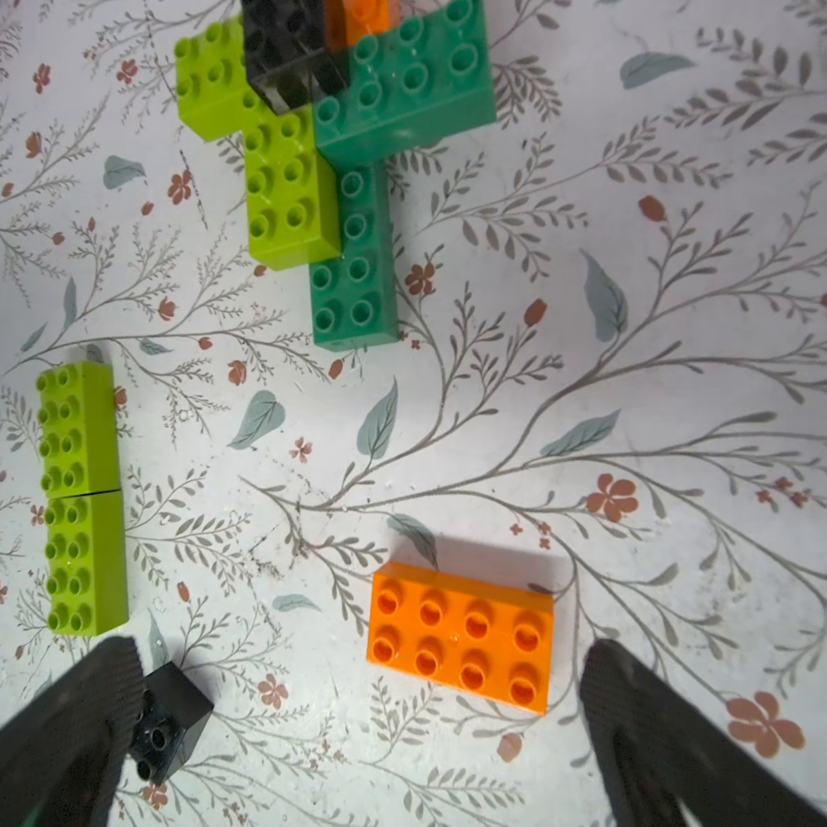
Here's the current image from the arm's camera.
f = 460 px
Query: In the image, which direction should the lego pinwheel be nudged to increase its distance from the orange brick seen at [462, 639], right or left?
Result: left
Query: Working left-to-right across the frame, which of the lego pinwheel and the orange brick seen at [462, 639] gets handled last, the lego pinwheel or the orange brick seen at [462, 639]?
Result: the orange brick
